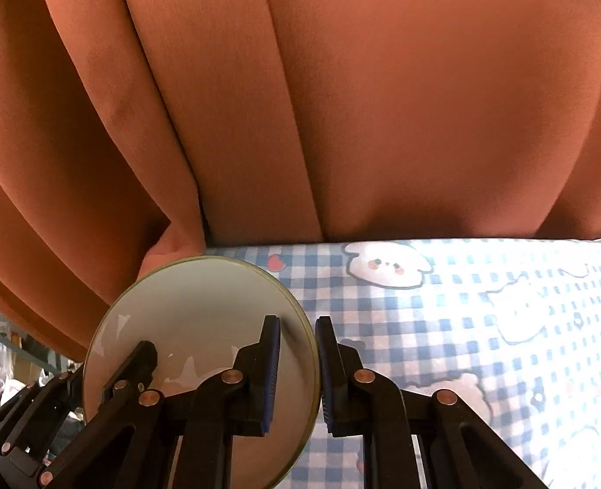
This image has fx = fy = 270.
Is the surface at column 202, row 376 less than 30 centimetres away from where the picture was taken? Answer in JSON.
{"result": true}

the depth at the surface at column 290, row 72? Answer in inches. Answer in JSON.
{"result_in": 6.4}

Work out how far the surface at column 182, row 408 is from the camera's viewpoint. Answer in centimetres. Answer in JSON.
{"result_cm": 6.3}

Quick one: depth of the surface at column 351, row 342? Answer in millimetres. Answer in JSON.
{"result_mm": 248}

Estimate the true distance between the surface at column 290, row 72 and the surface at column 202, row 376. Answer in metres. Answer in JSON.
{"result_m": 0.207}

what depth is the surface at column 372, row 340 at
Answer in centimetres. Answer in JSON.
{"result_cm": 24.6}

